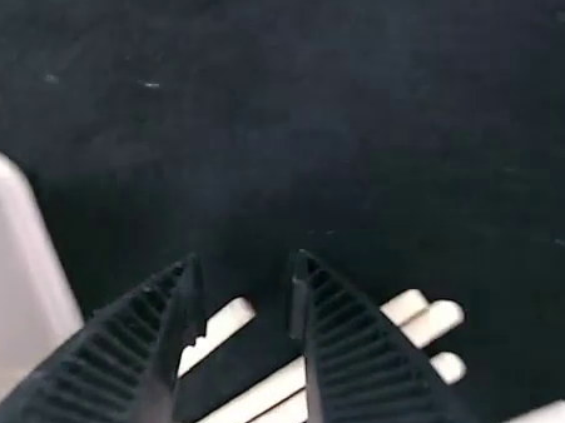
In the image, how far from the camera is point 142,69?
0.14 m

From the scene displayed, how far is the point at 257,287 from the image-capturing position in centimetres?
13.3

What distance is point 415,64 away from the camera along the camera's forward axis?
4.94 inches

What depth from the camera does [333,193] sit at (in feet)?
0.42

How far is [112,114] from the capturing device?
0.14m

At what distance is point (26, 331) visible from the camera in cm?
13.1

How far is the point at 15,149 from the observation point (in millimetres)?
143

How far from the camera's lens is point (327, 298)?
114mm

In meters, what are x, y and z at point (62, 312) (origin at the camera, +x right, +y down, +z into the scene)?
(-0.055, 0.025, 0.139)

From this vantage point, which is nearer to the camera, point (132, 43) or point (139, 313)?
point (139, 313)

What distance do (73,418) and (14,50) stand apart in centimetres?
10.0

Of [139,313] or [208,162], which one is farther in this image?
[208,162]

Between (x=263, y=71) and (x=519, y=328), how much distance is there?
7.8 centimetres

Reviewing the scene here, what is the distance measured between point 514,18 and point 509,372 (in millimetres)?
74

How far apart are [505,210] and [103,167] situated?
0.09 meters

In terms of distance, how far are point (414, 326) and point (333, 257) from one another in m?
0.02

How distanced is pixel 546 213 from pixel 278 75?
0.06 metres

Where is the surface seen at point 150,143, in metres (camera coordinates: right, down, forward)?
(-0.032, -0.017, 0.136)

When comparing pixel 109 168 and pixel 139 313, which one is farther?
pixel 109 168

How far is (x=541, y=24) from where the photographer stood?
0.12 metres

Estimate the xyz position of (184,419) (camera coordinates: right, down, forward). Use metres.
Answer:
(-0.023, 0.050, 0.137)
